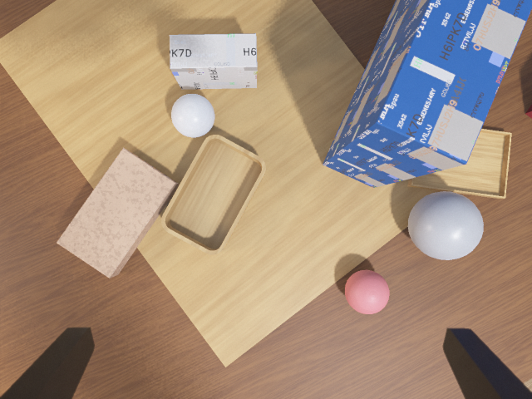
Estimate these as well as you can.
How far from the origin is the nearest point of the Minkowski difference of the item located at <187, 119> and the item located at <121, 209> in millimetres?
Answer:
44
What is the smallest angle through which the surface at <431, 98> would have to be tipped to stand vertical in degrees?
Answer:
90
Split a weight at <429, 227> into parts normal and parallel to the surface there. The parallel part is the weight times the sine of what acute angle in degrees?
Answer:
50
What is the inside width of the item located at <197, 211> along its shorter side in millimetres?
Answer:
61
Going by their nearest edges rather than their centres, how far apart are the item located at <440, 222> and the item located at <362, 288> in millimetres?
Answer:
45
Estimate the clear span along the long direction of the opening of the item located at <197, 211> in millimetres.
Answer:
101
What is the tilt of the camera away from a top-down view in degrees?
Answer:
3
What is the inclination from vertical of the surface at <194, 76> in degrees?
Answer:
0
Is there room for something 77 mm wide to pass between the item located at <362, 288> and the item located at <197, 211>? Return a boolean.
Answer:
true
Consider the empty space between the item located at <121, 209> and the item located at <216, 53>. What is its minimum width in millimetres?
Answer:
84
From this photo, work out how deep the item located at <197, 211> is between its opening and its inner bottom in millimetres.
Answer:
21
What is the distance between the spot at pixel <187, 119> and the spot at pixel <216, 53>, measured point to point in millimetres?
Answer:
66
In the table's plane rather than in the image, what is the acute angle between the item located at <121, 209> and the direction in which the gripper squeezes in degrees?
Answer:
56
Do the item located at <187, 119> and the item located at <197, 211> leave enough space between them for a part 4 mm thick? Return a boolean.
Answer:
true
